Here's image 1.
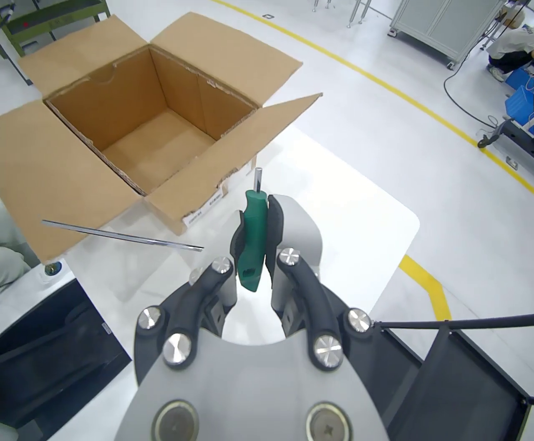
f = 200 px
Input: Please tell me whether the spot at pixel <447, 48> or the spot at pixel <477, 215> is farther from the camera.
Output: spot at pixel <447, 48>
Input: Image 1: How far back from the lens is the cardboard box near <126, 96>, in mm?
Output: 431
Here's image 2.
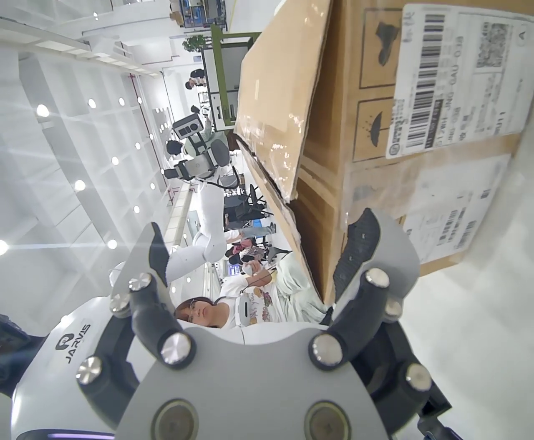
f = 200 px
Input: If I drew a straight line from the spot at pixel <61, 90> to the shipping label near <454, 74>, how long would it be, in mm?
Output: 6398
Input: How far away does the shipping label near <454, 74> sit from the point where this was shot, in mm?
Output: 107
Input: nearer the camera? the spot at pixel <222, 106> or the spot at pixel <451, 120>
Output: spot at pixel <451, 120>
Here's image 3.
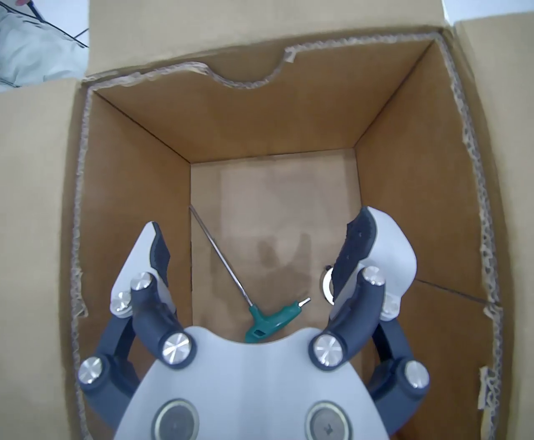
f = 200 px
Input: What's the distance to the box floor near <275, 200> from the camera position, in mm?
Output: 254
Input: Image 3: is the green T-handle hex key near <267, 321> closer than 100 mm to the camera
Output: No
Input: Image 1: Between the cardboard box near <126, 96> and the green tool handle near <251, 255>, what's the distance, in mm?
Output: 512
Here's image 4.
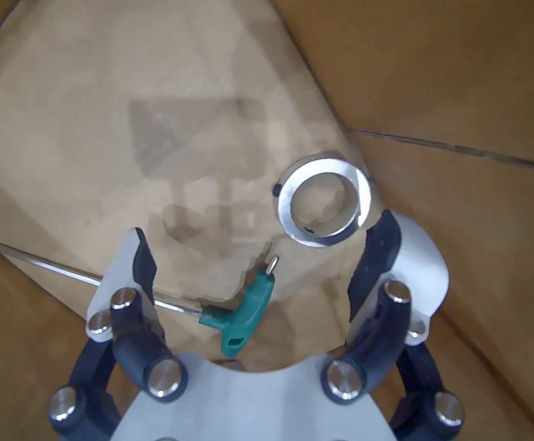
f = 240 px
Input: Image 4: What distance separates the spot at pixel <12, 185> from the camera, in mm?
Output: 125
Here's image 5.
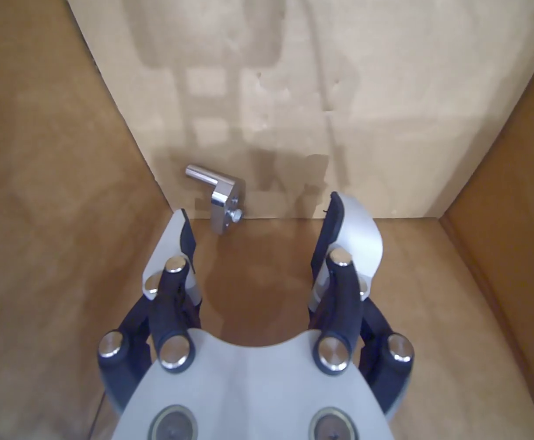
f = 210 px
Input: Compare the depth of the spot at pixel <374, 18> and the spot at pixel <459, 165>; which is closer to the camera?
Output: spot at pixel <374, 18>
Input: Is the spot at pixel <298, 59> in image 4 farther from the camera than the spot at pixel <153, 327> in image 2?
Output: Yes
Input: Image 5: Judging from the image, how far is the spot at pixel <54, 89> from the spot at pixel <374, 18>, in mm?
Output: 139
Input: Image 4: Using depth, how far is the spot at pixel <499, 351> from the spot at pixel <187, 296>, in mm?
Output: 179
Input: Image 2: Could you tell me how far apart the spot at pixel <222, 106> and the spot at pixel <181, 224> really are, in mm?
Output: 5436
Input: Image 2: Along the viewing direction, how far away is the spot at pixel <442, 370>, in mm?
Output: 242
